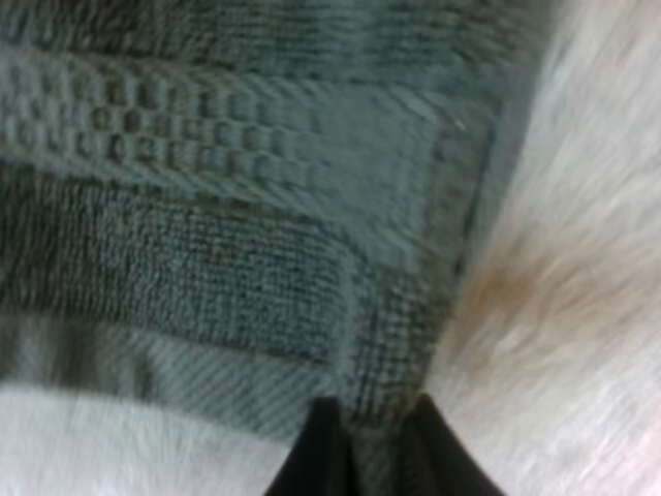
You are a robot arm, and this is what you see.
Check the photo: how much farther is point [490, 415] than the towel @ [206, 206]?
3.0cm
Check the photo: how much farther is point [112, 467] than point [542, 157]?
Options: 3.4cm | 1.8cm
3.4cm
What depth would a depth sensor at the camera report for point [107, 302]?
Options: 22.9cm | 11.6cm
11.6cm
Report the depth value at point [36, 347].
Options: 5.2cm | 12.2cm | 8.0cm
12.2cm
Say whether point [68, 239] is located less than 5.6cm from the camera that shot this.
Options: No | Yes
No
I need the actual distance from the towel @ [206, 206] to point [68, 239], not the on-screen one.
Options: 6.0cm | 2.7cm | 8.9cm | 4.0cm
2.7cm
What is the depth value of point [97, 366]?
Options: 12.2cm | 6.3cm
12.2cm
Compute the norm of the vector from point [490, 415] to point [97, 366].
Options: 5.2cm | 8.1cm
8.1cm
